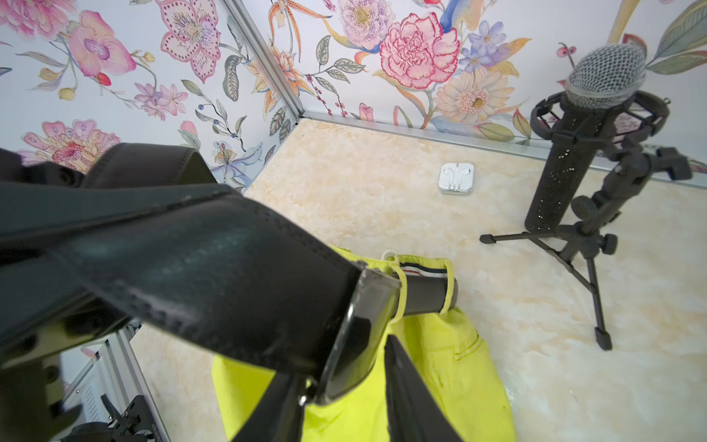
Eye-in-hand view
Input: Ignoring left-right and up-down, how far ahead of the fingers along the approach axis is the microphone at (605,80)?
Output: 0.18 m.
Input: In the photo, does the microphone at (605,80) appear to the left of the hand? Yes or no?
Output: No.
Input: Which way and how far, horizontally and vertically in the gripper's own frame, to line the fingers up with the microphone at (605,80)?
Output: Right by 0.22 m; up by 0.09 m.
